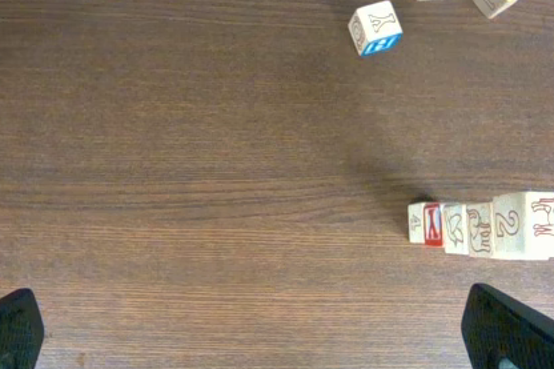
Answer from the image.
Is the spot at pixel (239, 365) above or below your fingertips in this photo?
Below
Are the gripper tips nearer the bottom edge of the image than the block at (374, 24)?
Yep
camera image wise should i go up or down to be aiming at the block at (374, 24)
up
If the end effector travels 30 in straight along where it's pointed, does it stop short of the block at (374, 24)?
Nope
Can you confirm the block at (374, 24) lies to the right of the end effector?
Yep
